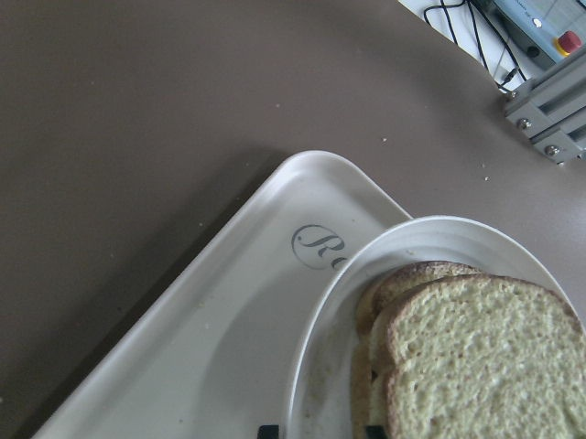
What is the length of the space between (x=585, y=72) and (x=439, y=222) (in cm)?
18.2

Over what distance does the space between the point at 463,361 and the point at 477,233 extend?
0.08 meters

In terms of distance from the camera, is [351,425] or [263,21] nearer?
[351,425]

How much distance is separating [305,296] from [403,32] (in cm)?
23.3

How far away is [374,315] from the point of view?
0.19 meters

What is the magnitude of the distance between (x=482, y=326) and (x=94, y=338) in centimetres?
15.9

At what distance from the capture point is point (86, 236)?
0.18m

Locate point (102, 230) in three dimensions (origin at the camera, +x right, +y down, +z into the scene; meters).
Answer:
(-0.083, 0.003, 0.186)

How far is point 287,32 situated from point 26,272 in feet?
0.68

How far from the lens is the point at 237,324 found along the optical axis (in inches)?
7.60

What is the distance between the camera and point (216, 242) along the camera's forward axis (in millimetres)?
194

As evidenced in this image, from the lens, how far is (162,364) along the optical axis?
0.17m

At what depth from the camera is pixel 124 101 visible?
212mm

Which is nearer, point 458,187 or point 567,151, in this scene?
point 458,187

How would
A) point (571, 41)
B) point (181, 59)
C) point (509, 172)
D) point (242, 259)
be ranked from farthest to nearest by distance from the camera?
point (571, 41), point (509, 172), point (181, 59), point (242, 259)

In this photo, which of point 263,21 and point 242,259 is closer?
point 242,259

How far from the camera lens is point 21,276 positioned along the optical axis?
167 mm

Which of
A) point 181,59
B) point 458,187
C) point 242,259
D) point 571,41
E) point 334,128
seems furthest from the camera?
point 571,41

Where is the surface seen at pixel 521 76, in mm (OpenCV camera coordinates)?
(315, -202, 588)

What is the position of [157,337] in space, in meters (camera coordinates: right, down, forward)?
(-0.056, 0.047, 0.175)

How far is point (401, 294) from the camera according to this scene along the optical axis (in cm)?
18.7

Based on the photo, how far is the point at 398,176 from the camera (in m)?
0.27

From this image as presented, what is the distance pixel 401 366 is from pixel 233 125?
0.15m
